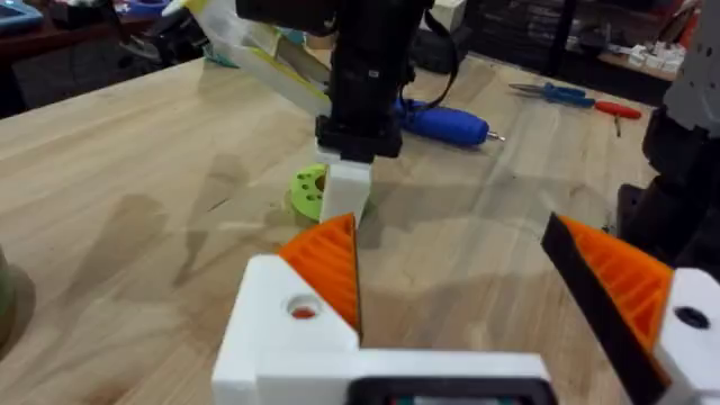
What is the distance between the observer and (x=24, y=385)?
26.2 cm

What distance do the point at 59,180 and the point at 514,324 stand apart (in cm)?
46.6

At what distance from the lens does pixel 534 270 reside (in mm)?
401

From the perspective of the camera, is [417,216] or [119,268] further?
[417,216]

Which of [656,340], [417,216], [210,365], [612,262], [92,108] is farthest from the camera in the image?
[92,108]

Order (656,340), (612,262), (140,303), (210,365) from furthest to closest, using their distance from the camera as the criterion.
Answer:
(140,303) → (210,365) → (612,262) → (656,340)

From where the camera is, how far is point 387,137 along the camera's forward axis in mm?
319

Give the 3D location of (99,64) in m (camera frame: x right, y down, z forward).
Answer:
(-1.494, -0.825, 2.379)

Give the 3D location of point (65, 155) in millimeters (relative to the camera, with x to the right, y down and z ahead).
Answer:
(-325, -57, 458)

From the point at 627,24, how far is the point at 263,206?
6.192 ft

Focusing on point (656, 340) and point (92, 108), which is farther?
point (92, 108)

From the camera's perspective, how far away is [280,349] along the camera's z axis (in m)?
0.092

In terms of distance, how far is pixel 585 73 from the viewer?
1.603m

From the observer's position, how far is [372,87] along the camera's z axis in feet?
0.997

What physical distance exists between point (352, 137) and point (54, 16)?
3.293 feet

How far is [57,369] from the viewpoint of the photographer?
27.2cm

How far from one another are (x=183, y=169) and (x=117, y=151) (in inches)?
3.40

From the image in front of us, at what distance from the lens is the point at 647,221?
0.397 meters

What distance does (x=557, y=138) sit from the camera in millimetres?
643

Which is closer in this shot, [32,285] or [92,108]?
[32,285]

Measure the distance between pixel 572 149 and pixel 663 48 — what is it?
133.5cm

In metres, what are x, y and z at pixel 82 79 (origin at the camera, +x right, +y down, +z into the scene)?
(-1.479, -0.687, 2.209)

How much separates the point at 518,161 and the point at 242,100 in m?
0.411
